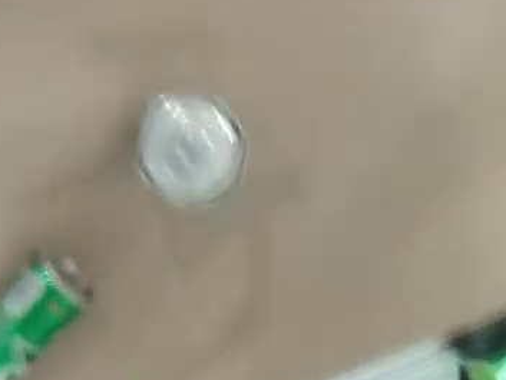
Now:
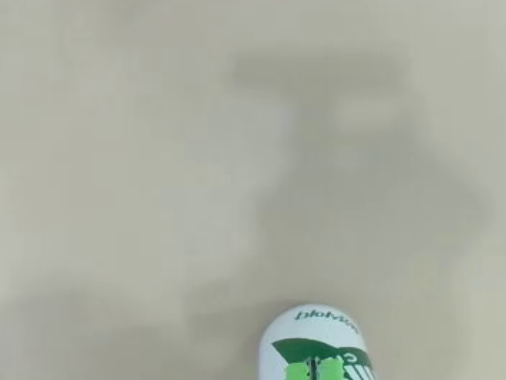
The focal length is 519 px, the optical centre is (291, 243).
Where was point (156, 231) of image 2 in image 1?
[50, 79]
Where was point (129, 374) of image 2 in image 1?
[37, 187]
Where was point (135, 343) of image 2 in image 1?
[40, 161]
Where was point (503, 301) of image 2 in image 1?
[299, 113]
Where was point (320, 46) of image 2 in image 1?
out of view
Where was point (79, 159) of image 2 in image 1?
out of view
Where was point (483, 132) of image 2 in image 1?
out of view
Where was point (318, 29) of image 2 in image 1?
out of view
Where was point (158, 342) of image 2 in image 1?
[56, 158]
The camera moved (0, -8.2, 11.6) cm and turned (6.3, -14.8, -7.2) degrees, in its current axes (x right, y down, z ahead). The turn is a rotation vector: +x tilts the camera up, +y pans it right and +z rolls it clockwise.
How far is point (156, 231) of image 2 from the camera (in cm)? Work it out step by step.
Match in image 1: (50, 79)
Lens distortion: too large to triangulate
Depth by eye: about 23.8 cm
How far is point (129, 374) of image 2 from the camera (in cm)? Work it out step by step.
Match in image 1: (37, 187)
Lens distortion: too large to triangulate
Depth by eye: about 24.6 cm
